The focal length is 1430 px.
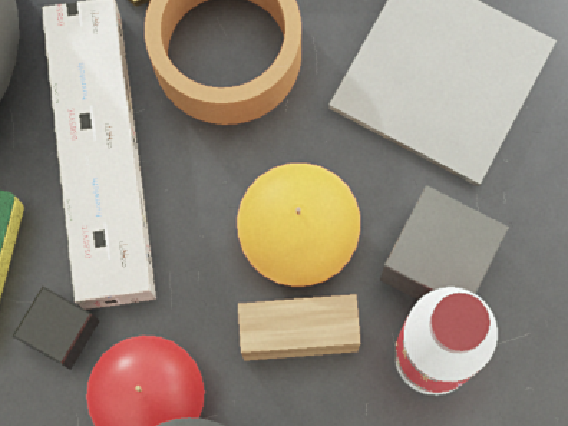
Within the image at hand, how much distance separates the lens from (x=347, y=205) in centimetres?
83.4

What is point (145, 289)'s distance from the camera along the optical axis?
846mm

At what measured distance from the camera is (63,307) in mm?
846

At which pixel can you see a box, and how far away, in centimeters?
(98,154), 86.3 centimeters

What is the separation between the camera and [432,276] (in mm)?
826
